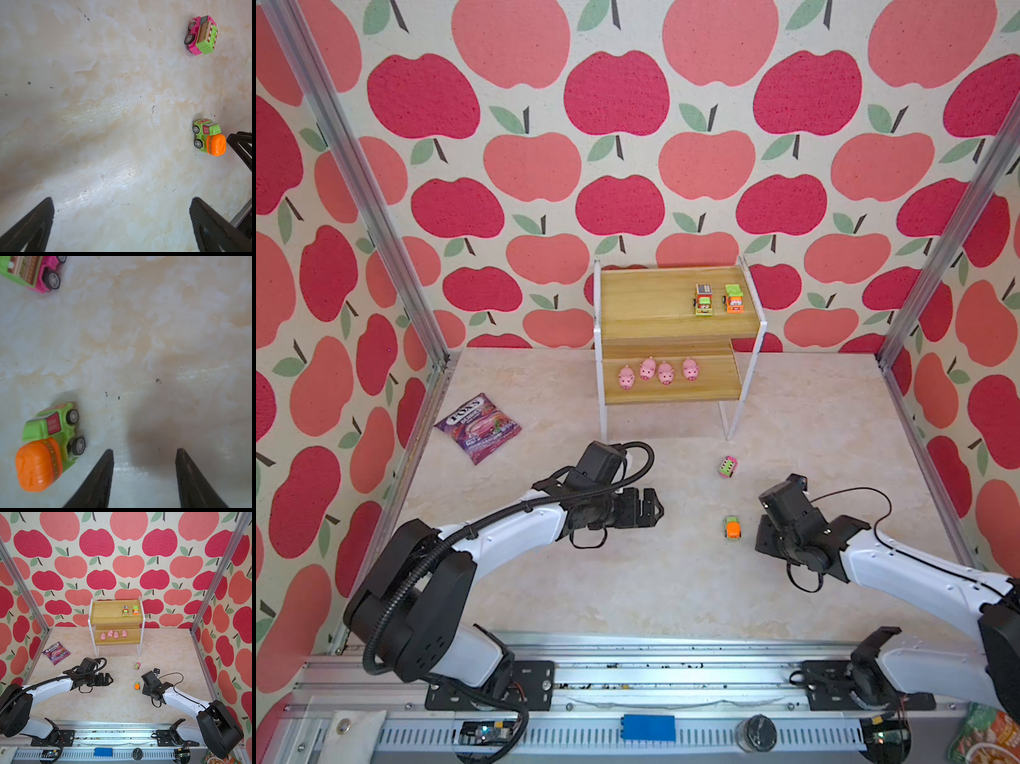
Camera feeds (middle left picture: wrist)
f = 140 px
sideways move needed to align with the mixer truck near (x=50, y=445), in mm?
67 mm to the left
